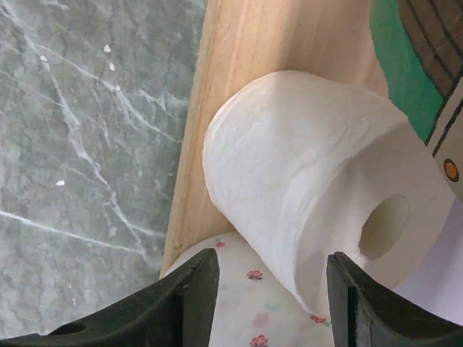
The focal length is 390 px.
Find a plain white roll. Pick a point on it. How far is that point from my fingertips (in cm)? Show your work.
Where the fingertips would meet: pixel (279, 253), depth ≈ 14.9 cm
Plain white roll: pixel (317, 169), depth ≈ 15.9 cm
Forward = object depth - fingertip depth = 15.9 - 14.9 = 1.0 cm
Right of the fingertips ≈ 1.6 cm
Down from the fingertips ≈ -3.4 cm
Distance = √(forward² + right² + down²) = √(1.0² + 1.6² + (-3.4)²) = 3.9 cm
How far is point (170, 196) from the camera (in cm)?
30.6
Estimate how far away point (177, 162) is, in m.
0.29
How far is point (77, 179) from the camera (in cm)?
26.0
